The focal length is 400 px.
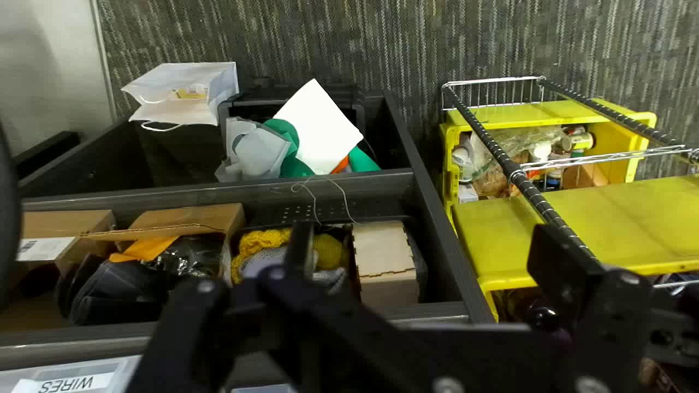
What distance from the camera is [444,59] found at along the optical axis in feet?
4.95

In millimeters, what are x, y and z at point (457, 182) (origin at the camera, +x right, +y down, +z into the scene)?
(360, -49, 1344)

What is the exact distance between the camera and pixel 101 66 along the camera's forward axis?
56.11 inches

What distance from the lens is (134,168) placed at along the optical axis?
1.38 m

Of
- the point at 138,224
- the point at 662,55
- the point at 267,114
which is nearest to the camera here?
the point at 138,224

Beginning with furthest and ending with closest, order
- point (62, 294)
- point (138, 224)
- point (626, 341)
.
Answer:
1. point (138, 224)
2. point (62, 294)
3. point (626, 341)

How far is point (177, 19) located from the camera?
4.474 feet

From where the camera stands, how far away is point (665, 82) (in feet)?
5.51

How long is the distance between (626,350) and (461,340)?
3.2cm

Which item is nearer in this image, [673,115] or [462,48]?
[462,48]

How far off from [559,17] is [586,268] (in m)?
1.71

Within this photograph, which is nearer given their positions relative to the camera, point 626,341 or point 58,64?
point 626,341

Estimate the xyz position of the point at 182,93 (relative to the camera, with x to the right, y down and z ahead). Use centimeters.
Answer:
(-53.2, -32.7, 126.9)

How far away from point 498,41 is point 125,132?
137.7 cm

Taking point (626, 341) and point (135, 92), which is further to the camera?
point (135, 92)

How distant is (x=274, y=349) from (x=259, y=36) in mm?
1457

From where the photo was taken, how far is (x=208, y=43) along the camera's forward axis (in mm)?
1406

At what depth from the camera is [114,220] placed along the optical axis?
2.701 ft

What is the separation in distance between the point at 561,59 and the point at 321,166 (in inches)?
47.34

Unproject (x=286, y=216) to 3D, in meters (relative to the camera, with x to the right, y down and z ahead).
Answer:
(-0.119, 0.039, 0.757)

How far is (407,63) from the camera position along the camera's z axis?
1499 mm

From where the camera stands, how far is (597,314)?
9.3 cm

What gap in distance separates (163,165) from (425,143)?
1016mm
